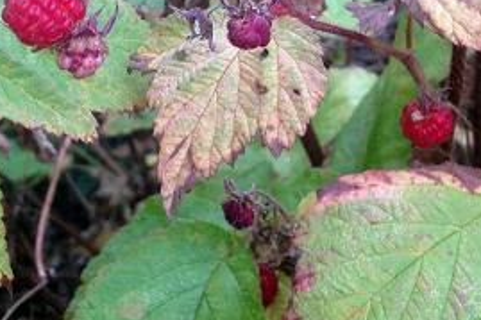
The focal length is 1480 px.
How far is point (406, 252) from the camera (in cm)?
35.7
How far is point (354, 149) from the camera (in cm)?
47.4
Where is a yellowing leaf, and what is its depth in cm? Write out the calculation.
Position in the image: (231, 101)
Endpoints: (160, 147), (319, 45)
Span in pixels = √((319 − 160)² + (147 − 45)²) = 189 px
Actual span ≈ 4.5 cm
Depth = focal length × actual span / span in pixels = 1480 × 4.5 / 189 = 35.2 cm
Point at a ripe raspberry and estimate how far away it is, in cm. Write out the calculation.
Position in the image: (42, 11)
Endpoints: (2, 9), (84, 11)
Span in pixels = √((84 − 2)² + (11 − 9)²) = 82 px
Actual span ≈ 1.8 cm
Depth = focal length × actual span / span in pixels = 1480 × 1.8 / 82 = 32.5 cm
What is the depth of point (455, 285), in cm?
35.1
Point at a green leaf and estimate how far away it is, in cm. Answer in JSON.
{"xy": [410, 281], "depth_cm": 35.4}
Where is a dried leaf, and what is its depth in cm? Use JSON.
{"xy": [453, 4], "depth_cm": 35.4}
